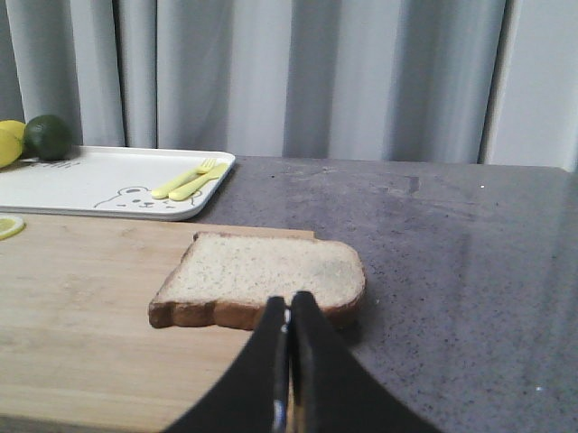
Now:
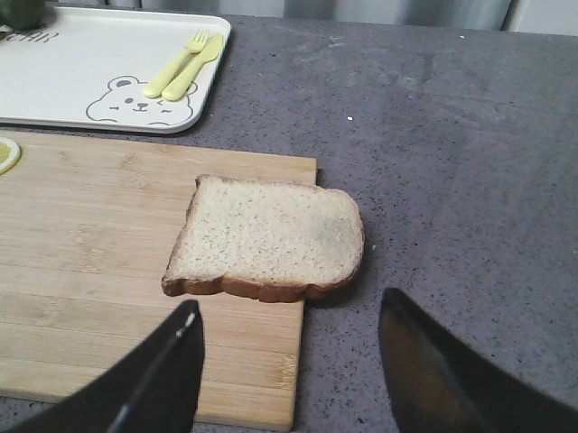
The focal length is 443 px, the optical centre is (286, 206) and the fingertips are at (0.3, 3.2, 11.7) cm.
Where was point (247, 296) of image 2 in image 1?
[241, 327]
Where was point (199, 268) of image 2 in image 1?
[190, 295]
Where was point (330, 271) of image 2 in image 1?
[332, 298]
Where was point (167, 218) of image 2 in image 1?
[160, 270]
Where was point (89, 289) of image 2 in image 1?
[69, 322]
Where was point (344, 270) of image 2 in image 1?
[346, 297]
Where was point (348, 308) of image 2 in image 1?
[354, 351]
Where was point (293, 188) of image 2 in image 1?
[292, 240]
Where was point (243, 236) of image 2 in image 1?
[239, 272]
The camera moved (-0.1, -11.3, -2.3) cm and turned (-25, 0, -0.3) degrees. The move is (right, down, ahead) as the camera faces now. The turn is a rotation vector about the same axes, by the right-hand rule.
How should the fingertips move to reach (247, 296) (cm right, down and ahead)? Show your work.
In image 1: (241, 327)
Lens distortion: small
Without the rotation = (241, 327) rotated by (25, 0, 0.3) degrees = (242, 130)
Disparity in y = 130 - 296 = -166 px
Pixels from centre = 130 - 206 = -76 px
Depth = (focal length * move down - pixels from centre * move ahead) / disparity = (443 * (-11.3) - (-76) * (-2.3)) / (-166) = (-5005.9 - 174.8) / (-166) = -5180.7 / (-166) = 31.2 cm
Right of the camera = (x - centre x) * depth / focal length = (247 - 286) * 31.2 / 443 = -2.7 cm
Down from the camera = (y - centre y) * depth / focal length = (296 - 206) * 31.2 / 443 = 6.3 cm
Offset = (right, down, depth) - fingertips = (-2.7, 6.3, 31.2) - (0.3, 3.2, 11.7) = (-3.0, 3.1, 19.5) cm
If I closed now, would that point be between the fingertips? no
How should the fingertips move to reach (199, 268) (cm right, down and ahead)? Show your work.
In image 1: (190, 295)
Lens distortion: small
Without the rotation = (190, 295) rotated by (25, 0, 0.3) degrees = (189, 98)
Disparity in y = 98 - 268 = -170 px
Pixels from centre = 98 - 206 = -108 px
Depth = (focal length * move down - pixels from centre * move ahead) / disparity = (443 * (-11.3) - (-108) * (-2.3)) / (-170) = (-5005.9 - 248.4) / (-170) = -5254.3 / (-170) = 30.9 cm
Right of the camera = (x - centre x) * depth / focal length = (199 - 286) * 30.9 / 443 = -6.1 cm
Down from the camera = (y - centre y) * depth / focal length = (268 - 206) * 30.9 / 443 = 4.3 cm
Offset = (right, down, depth) - fingertips = (-6.1, 4.3, 30.9) - (0.3, 3.2, 11.7) = (-6.4, 1.1, 19.2) cm
If I closed now, would that point be between the fingertips? no
